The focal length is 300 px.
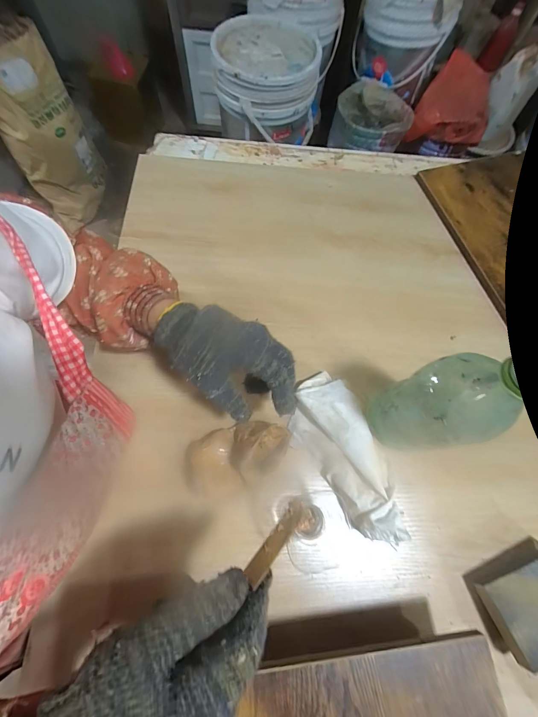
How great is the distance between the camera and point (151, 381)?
367 mm

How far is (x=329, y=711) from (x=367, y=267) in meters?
0.466

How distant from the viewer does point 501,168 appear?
0.505 meters

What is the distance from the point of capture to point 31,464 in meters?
0.186

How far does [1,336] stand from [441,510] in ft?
1.444

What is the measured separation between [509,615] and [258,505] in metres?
0.260

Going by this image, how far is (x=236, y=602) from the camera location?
0.185 m

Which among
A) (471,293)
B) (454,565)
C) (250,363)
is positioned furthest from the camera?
(471,293)

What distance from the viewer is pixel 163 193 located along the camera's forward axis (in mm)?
475

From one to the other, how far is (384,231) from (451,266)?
0.378 ft

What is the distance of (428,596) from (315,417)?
0.216m

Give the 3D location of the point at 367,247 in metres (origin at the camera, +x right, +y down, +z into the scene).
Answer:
(0.149, -0.167, 0.452)

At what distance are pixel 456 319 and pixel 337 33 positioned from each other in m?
0.971

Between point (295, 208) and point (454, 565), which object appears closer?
point (454, 565)

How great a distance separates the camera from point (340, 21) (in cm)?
85.5

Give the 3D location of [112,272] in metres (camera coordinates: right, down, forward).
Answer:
(-0.146, -0.080, 0.280)

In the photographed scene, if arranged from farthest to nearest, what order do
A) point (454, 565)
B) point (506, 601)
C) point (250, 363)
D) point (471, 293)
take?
point (471, 293), point (454, 565), point (506, 601), point (250, 363)

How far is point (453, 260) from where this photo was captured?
459 mm

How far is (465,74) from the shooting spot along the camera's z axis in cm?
87.0

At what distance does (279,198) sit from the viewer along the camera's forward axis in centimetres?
47.6

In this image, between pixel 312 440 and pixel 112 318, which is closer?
pixel 112 318

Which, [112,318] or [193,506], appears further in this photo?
[193,506]

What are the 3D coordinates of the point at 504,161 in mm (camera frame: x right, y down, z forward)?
(398, -333, 508)
